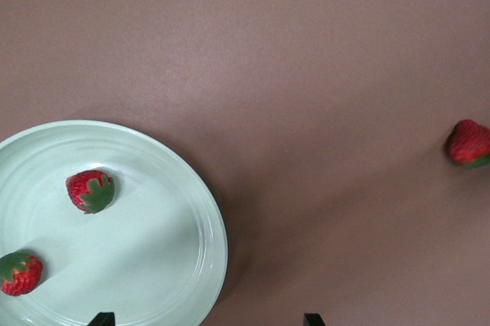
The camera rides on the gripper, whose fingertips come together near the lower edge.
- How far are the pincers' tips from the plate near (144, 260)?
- 11.3cm
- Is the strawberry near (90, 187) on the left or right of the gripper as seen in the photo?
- left
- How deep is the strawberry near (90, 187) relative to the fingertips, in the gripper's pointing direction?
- 6.1cm
